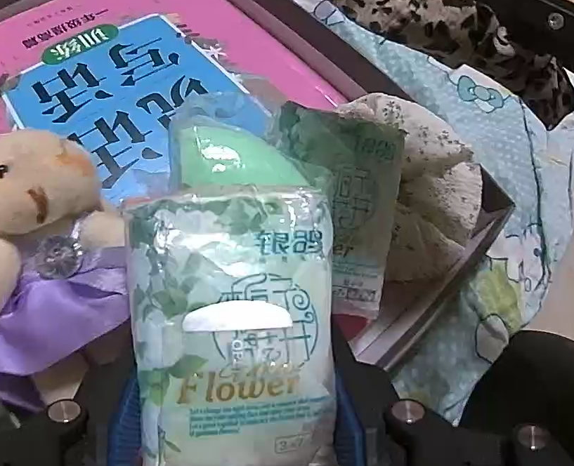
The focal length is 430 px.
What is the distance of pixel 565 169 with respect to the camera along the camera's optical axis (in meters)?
0.272

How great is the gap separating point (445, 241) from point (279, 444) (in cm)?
13.5

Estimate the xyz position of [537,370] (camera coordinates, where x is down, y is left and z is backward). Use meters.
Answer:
(0.076, -0.140, -0.201)

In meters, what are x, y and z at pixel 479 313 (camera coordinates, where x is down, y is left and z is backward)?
(0.042, -0.101, -0.206)

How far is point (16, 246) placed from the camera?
0.372 feet

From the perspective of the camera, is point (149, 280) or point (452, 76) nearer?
point (149, 280)

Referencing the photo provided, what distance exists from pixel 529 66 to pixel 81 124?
20.1cm

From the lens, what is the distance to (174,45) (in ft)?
0.777

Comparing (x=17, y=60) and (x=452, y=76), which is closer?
(x=17, y=60)

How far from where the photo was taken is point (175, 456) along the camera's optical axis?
87 millimetres

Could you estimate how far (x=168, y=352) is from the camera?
9.0 cm

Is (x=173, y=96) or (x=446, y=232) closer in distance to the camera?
(x=446, y=232)

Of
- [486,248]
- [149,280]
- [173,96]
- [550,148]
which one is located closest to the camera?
[149,280]

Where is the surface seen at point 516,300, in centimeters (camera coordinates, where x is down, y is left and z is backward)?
(3.8, -13.1, -21.9)

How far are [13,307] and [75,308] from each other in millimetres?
20

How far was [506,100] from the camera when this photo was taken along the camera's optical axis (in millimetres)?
287

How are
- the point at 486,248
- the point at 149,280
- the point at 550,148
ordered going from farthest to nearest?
the point at 550,148 → the point at 486,248 → the point at 149,280

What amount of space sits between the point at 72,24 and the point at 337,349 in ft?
0.832

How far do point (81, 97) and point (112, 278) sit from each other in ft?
0.451

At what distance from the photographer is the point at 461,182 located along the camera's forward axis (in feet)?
0.647

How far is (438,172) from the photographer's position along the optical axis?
0.199 meters

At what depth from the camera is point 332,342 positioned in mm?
108

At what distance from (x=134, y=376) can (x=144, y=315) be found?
0.050ft
